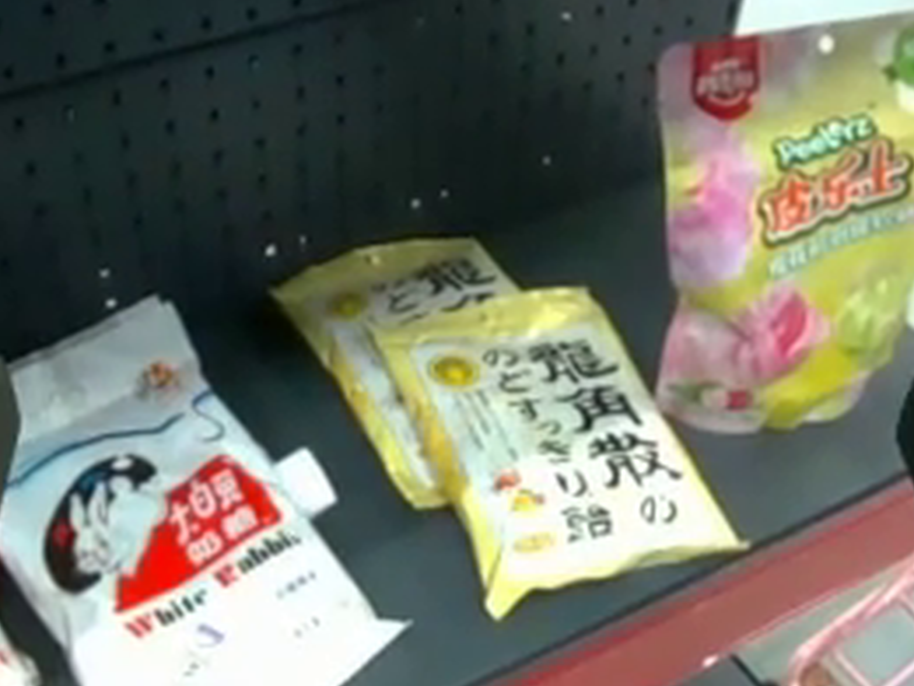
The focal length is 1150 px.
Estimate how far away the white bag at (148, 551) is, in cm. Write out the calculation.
Physical size ≈ 12.2 cm
Edges: (48, 624), (272, 462)
Apparent size = √((272 - 48)² + (624 - 462)²) = 276 px
Distance = focal length × physical size / apparent size = 1150 × 12.2 / 276 = 50.8 cm
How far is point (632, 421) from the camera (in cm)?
58.2
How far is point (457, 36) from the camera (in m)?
0.63
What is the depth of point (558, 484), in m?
0.55
